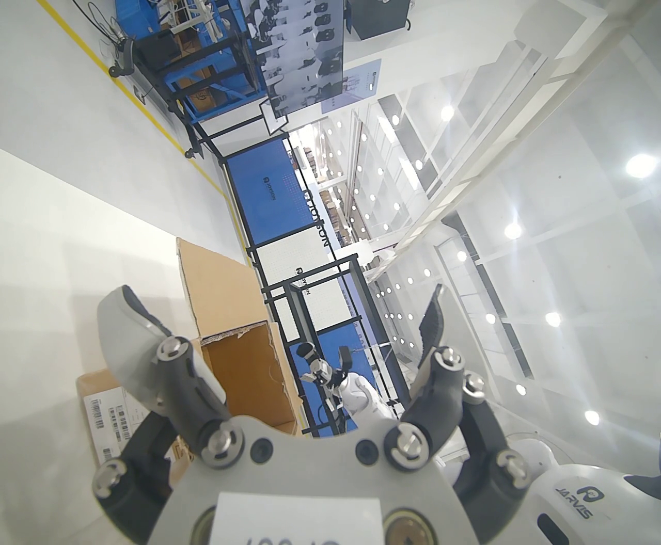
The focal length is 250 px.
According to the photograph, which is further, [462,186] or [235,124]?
[462,186]

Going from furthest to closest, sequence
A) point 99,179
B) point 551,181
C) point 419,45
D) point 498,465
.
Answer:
point 551,181, point 419,45, point 99,179, point 498,465

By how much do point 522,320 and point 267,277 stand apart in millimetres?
4797

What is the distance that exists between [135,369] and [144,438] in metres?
0.022

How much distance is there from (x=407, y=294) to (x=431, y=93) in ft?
13.423

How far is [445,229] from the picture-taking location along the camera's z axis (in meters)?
5.533

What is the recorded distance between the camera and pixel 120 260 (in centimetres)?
39.9

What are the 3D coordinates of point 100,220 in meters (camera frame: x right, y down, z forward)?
(-0.349, -0.092, 0.384)

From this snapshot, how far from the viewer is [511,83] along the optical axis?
12.744 ft

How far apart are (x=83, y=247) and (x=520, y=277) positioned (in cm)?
579.0

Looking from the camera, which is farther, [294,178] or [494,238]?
[494,238]

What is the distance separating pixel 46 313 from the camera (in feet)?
0.840

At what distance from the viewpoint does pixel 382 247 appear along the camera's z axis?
562.0 centimetres

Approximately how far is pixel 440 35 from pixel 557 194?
127.89 inches

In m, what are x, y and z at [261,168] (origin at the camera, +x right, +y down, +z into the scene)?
(-0.830, -1.647, 3.719)

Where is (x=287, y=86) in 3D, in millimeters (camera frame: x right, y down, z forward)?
(-285, -1913, 2410)

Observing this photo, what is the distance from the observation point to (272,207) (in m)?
3.608

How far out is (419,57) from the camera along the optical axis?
3.239m

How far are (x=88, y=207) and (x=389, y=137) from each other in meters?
5.345

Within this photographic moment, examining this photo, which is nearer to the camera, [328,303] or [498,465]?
[498,465]

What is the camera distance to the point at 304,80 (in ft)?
7.901

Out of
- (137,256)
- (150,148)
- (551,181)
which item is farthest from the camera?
(551,181)

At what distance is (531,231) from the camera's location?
4.076 metres
